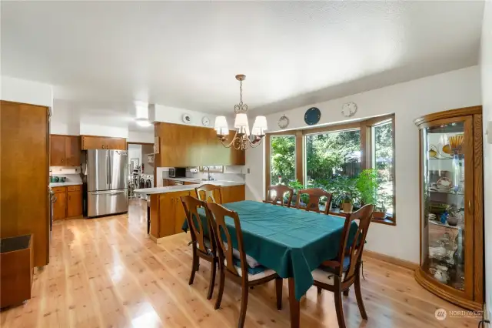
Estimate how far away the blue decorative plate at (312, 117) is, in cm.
377.0
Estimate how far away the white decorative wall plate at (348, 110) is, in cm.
329.7
